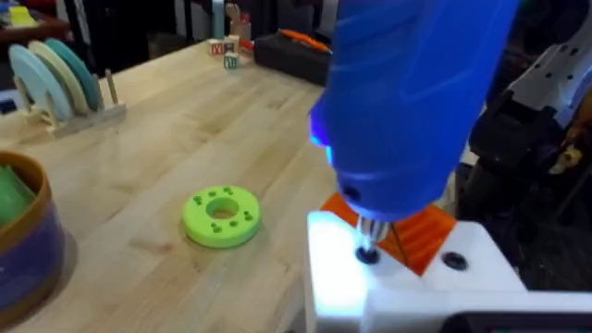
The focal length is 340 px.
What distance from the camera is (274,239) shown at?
0.39 metres

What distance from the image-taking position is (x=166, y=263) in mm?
345

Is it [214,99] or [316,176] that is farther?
[214,99]

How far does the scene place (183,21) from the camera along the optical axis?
2.66 metres

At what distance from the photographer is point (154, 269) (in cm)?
33.7

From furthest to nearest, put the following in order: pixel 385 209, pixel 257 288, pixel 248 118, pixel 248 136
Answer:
pixel 248 118, pixel 248 136, pixel 257 288, pixel 385 209

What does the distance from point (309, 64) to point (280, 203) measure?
17.63 inches

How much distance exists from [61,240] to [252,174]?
24.1 centimetres

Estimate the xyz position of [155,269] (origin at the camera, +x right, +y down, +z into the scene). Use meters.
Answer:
(-0.138, 0.100, 0.337)

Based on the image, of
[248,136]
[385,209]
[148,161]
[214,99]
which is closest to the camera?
[385,209]

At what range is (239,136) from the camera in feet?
1.86

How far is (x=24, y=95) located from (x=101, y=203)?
0.27 m

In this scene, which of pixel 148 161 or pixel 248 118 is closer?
pixel 148 161

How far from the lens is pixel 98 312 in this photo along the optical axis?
296mm

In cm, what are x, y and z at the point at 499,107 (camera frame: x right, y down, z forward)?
(24.6, -7.4, 40.1)

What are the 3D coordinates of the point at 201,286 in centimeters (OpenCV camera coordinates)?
(-8.9, 11.3, 32.7)

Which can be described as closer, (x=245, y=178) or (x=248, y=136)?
(x=245, y=178)

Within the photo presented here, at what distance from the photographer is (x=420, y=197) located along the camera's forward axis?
114mm

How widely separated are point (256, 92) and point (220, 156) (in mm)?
258

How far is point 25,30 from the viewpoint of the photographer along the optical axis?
48.03 inches

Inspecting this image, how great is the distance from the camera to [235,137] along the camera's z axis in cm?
56.2

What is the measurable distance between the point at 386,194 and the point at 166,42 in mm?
2521

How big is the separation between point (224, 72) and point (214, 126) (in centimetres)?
26.4
